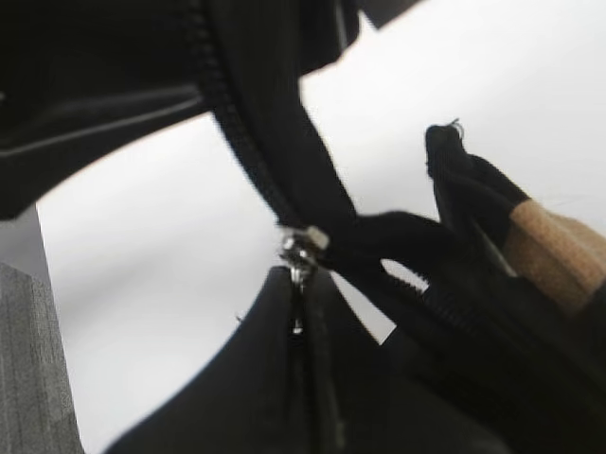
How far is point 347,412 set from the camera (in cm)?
6.3

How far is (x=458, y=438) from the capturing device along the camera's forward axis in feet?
0.18

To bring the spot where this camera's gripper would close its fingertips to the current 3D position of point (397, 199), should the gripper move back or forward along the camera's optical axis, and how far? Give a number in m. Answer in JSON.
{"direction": "forward", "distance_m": 0.222}

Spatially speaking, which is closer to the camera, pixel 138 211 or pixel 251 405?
pixel 251 405

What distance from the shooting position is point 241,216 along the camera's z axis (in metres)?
0.39

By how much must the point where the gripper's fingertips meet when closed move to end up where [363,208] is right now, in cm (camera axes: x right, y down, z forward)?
(4.5, -2.6, 22.8)

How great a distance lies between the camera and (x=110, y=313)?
385mm

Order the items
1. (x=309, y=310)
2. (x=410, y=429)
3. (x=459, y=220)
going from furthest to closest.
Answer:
(x=459, y=220), (x=309, y=310), (x=410, y=429)

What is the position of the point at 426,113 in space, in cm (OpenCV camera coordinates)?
(9.7, -7.7, 37.1)

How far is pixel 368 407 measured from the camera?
64mm

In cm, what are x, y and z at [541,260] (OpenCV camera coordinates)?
(6.0, 1.3, 11.9)

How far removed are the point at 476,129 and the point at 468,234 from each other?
234 mm

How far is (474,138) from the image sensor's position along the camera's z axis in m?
0.34

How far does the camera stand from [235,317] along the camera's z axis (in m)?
0.34

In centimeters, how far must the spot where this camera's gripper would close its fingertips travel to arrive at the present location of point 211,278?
25.8

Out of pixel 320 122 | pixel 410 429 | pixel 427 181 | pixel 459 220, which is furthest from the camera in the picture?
pixel 320 122

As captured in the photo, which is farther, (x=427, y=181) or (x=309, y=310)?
(x=427, y=181)

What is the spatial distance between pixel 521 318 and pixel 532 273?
0.02 metres

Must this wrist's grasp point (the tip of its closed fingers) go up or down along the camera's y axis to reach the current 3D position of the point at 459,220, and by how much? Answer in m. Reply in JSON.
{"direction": "up", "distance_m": 0.022}

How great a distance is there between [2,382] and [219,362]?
1493mm

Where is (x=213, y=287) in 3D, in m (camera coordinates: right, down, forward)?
(-0.071, 0.060, 0.362)

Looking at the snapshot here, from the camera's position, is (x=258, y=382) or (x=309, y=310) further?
(x=309, y=310)

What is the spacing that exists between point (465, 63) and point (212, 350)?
0.982 ft

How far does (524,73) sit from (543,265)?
0.29m

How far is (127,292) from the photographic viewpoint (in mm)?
389

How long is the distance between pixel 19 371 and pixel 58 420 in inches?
8.40

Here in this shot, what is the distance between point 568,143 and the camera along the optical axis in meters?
0.32
